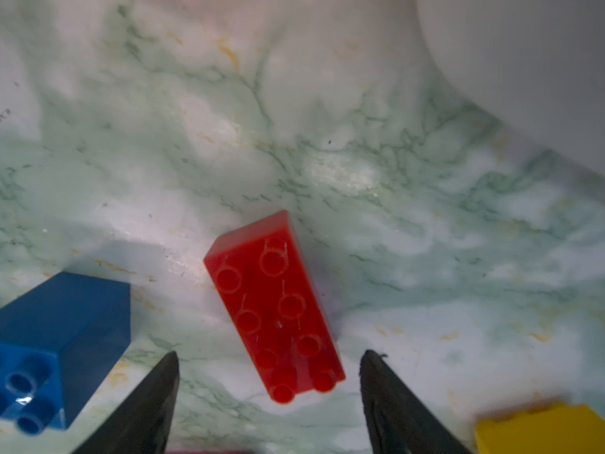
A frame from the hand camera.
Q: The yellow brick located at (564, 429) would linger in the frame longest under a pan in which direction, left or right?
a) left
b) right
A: b)
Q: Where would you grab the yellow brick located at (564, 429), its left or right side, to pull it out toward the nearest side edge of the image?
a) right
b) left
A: a)
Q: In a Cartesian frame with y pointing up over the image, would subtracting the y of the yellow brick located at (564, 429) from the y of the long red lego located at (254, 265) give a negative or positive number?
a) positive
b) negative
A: a)
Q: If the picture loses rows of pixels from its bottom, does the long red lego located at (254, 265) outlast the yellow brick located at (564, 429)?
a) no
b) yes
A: b)
